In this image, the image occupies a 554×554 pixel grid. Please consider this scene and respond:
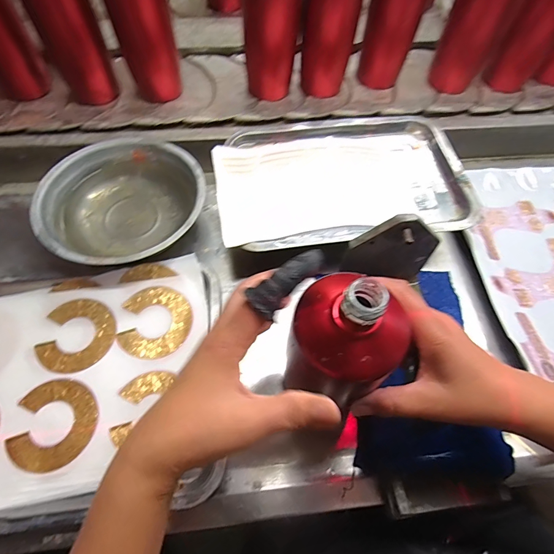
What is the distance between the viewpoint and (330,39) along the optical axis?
53.8 centimetres

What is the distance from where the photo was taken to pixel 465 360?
258mm

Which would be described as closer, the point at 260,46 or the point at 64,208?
the point at 64,208

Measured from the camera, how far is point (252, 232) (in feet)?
1.402

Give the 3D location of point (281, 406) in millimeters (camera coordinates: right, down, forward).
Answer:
(3, 78, 215)

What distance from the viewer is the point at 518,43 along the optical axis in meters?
0.577

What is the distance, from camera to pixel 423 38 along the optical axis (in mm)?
706

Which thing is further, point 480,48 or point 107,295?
point 480,48

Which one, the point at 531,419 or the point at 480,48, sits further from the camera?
the point at 480,48

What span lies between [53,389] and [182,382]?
232 millimetres

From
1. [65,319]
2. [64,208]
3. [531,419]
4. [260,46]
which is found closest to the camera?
[531,419]

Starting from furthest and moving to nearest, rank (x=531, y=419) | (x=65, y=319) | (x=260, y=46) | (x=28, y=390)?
(x=260, y=46), (x=65, y=319), (x=28, y=390), (x=531, y=419)

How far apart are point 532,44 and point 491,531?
0.707 meters

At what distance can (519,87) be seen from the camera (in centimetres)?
62.1

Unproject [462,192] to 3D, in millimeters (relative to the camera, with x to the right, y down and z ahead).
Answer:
(237, -108, 455)

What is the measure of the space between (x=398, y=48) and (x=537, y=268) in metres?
0.406

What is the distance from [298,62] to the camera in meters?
0.600

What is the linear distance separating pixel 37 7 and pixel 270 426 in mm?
597

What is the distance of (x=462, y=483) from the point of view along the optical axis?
0.323 metres

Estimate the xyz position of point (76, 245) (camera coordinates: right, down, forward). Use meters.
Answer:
(-0.250, -0.039, 0.446)

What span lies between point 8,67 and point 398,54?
0.603 meters

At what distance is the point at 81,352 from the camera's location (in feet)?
1.271

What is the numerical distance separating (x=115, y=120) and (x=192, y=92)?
13.6cm
